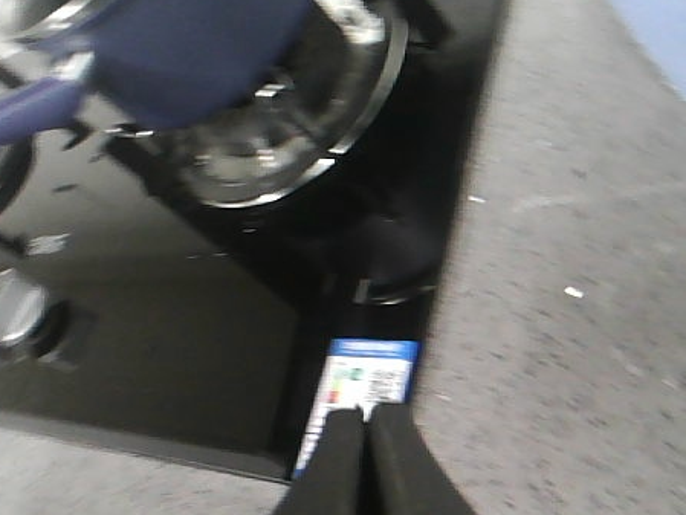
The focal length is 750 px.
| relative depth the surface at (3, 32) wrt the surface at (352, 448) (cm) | 28.9 |
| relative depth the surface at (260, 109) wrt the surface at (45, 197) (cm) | -21.9 |
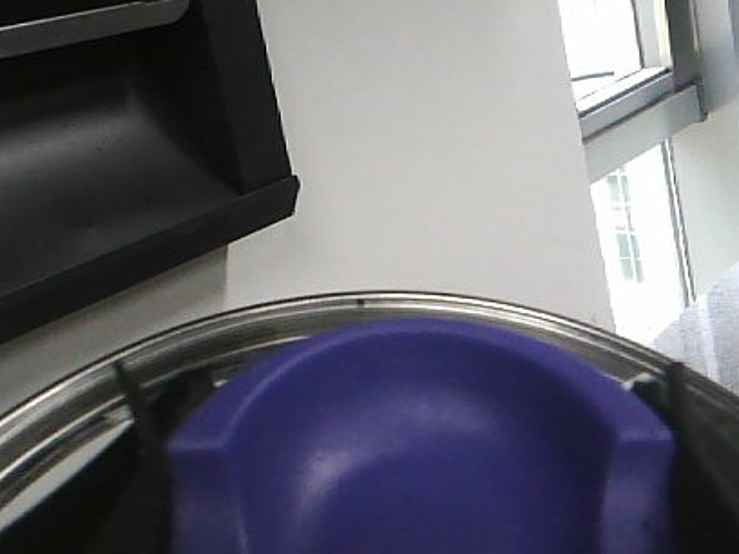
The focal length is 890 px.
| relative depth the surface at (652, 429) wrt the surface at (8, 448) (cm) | -6.0 |
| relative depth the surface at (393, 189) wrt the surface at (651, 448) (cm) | 53.7 |
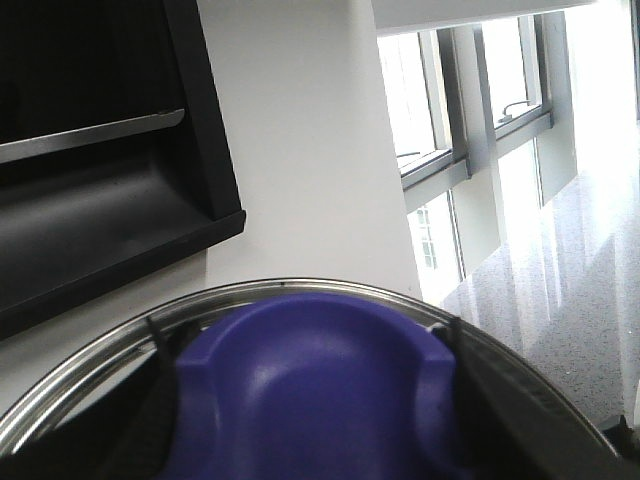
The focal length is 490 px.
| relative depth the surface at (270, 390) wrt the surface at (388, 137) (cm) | -67.3 |
